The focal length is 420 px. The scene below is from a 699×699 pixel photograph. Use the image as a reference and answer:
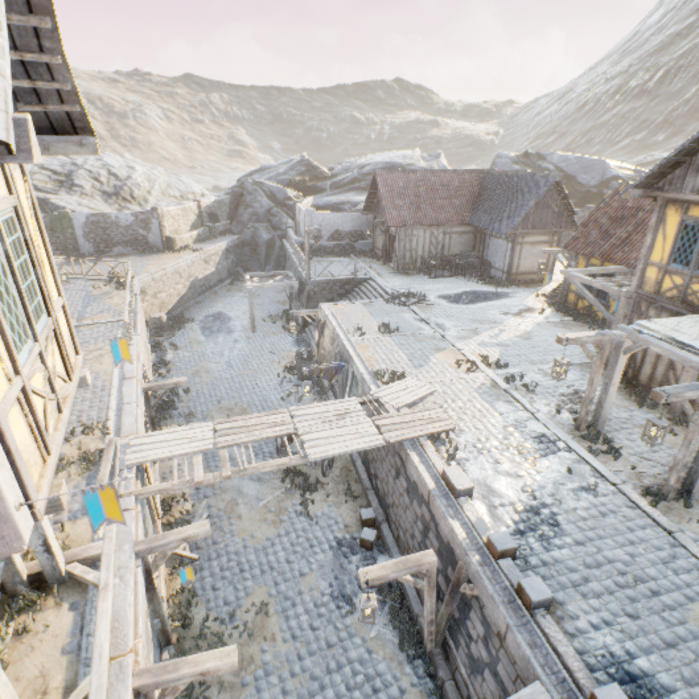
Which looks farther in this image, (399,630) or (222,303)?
(222,303)

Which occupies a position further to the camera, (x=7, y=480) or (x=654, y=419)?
(x=654, y=419)

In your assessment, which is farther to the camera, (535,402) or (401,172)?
(401,172)

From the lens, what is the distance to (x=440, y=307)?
21399mm

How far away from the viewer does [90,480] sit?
32.5 feet

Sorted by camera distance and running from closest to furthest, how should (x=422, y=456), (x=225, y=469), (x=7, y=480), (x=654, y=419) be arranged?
(x=7, y=480) < (x=654, y=419) < (x=225, y=469) < (x=422, y=456)

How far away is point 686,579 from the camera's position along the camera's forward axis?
25.2ft

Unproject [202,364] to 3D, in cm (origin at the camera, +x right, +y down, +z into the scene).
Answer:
(-787, 77, 2271)

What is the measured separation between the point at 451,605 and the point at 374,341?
10.4 m

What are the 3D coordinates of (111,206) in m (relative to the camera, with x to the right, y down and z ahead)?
(-19.95, -11.98, 35.67)

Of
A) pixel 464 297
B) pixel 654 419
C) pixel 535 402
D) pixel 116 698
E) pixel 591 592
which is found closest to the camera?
pixel 116 698

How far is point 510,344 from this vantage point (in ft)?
56.7

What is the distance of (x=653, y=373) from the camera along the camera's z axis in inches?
530

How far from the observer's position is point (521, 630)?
680 centimetres

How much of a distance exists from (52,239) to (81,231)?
1925 millimetres

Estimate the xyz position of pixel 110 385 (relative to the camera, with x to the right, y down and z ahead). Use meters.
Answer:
(-7.92, 1.18, 14.00)

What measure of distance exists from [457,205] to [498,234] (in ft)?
12.8

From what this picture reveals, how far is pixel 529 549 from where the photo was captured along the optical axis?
825cm

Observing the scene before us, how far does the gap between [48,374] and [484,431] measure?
1022 cm

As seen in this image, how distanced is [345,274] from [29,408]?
23.8 metres

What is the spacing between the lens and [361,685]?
29.4ft

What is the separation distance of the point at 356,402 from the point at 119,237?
27348 mm

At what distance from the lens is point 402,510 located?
11.5 metres
